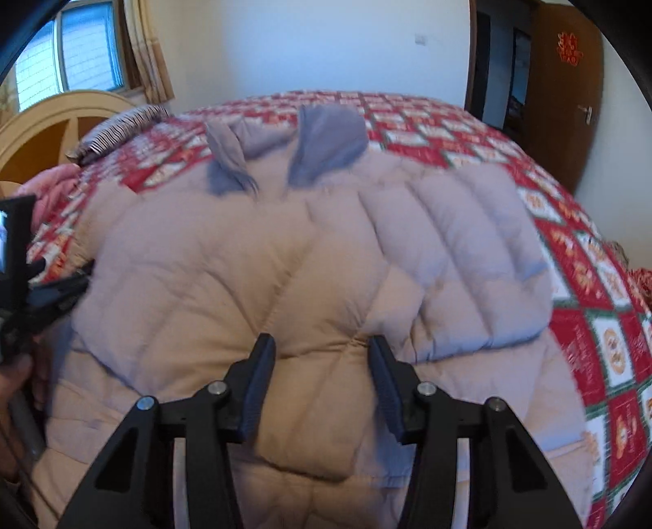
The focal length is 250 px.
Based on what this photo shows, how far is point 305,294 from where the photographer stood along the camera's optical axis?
11.8 cm

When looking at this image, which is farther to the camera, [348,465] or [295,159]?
[295,159]

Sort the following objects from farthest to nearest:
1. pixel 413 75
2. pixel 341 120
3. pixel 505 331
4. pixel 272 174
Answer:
pixel 413 75 → pixel 272 174 → pixel 341 120 → pixel 505 331

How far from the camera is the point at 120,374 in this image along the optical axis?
103mm

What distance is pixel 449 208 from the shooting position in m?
0.166

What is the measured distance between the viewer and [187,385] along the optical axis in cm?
10.0

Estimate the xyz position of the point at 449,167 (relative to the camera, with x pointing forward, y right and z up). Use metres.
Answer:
(0.321, 0.203, 0.171)

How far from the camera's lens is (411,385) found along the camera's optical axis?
0.075 meters

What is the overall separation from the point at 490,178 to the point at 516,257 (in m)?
0.082

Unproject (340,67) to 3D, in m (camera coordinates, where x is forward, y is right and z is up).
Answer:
(1.419, 0.168, 1.631)

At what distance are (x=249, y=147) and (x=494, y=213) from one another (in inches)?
12.22

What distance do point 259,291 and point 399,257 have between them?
0.090 m

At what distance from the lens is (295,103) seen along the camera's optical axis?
2.422ft

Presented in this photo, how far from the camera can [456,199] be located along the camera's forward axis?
0.168 meters

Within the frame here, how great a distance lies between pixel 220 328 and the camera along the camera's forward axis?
0.118 m

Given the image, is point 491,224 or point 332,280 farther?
point 491,224

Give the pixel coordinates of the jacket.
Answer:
(318,261)

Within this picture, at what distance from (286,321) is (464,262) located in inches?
4.60
